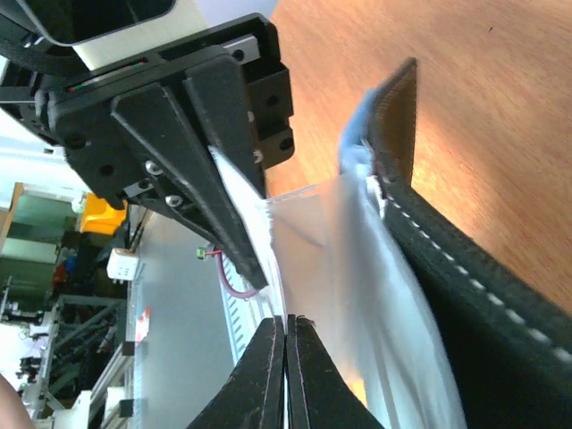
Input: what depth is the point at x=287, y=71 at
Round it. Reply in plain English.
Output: The z-distance from the camera to the point at x=287, y=71 is 6 inches.
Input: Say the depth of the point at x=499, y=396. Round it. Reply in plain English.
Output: Along the camera's viewing axis, the point at x=499, y=396 is 3 inches out.
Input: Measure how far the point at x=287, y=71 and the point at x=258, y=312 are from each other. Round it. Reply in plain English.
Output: From the point at x=287, y=71 to the point at x=258, y=312 it is 11 inches.
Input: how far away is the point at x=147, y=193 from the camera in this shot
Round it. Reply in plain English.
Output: Seen from the camera, the point at x=147, y=193 lies at a depth of 6 inches.
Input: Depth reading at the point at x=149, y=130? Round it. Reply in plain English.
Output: From the lens, the point at x=149, y=130 is about 5 inches away.
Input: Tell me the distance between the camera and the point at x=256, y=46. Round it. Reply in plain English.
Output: In camera coordinates, the point at x=256, y=46 has a depth of 6 inches.
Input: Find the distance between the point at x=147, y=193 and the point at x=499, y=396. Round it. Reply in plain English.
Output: The estimated distance from the point at x=499, y=396 to the point at x=147, y=193 is 6 inches.
